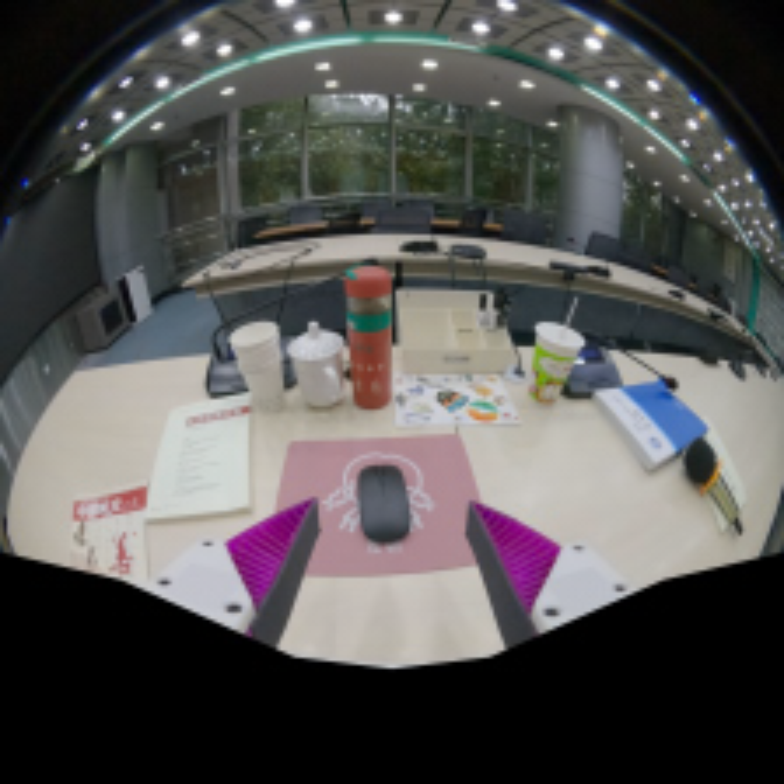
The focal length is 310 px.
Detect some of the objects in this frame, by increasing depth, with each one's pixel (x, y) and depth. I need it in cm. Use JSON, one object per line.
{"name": "black computer mouse", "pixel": [379, 488], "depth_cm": 35.8}
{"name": "paper document", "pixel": [201, 467], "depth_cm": 38.1}
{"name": "pink mouse pad", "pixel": [442, 484], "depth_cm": 38.8}
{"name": "red thermos bottle", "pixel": [369, 288], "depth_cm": 39.5}
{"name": "white lidded mug", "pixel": [316, 358], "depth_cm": 44.0}
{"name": "green white drink cup", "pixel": [554, 351], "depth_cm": 44.2}
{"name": "sticker sheet", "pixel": [421, 400], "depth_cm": 52.9}
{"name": "beige box", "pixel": [439, 330], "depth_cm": 59.6}

